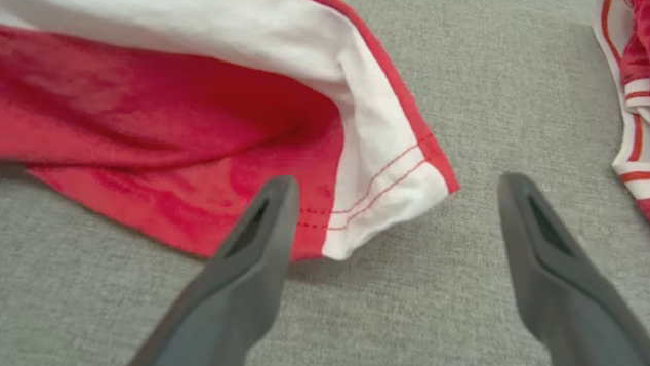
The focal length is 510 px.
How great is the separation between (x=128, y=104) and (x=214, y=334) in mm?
102

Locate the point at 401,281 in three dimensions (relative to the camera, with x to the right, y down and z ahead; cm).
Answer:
(2.4, 3.0, 15.6)

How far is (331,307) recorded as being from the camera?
151 millimetres

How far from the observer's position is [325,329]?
14.7 centimetres

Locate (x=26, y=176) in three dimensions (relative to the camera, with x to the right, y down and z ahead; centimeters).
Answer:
(-9.6, -0.2, 17.2)

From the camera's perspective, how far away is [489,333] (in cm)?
14.8

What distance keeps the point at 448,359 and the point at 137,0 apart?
13.0 cm

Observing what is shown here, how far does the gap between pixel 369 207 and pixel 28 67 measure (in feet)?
0.35

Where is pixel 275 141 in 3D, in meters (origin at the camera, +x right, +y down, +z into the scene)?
(-0.016, -0.014, 0.168)

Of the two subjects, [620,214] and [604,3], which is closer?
[620,214]

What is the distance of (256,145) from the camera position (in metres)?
0.17

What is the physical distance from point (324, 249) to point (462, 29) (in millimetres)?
158

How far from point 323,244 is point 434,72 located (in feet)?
0.37

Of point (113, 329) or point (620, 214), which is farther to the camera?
point (620, 214)

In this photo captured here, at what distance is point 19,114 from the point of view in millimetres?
159

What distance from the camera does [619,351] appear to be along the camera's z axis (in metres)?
0.07

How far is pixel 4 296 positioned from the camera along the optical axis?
0.15 m

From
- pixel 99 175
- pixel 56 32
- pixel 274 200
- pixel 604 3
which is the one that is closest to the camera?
pixel 274 200

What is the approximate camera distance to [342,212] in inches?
5.77

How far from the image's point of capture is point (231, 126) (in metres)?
0.16

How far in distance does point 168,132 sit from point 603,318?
0.429ft

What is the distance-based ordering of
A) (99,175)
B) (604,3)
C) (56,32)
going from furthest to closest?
1. (604,3)
2. (99,175)
3. (56,32)

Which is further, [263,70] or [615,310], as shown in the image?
[263,70]
